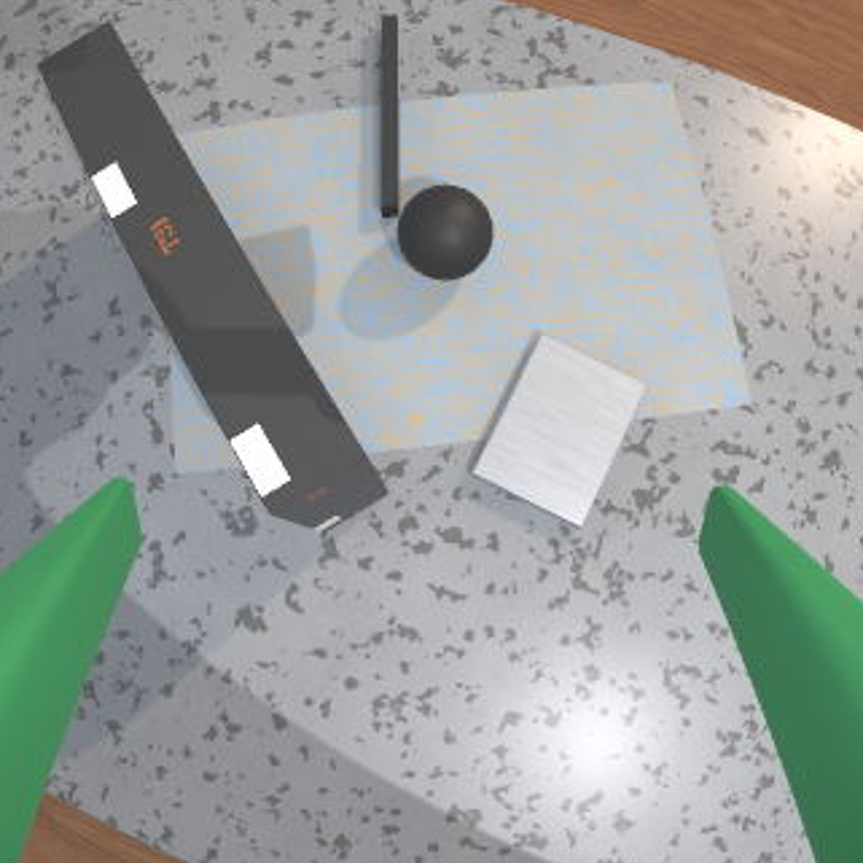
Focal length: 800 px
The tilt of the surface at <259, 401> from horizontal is 0 deg.
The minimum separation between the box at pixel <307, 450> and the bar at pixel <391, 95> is 8.6 cm.
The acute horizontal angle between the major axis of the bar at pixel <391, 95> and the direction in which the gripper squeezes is 89 deg.
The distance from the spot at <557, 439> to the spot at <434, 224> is 14.0 cm.
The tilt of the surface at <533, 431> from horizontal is 0 deg.
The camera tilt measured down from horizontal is 80 deg.
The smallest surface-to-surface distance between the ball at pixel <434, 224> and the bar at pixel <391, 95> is 1.1 cm.
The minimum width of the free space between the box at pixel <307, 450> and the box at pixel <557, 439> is 4.8 cm.
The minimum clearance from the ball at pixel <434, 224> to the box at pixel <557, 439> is 5.3 cm.
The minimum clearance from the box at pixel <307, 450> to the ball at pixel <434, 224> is 7.9 cm.
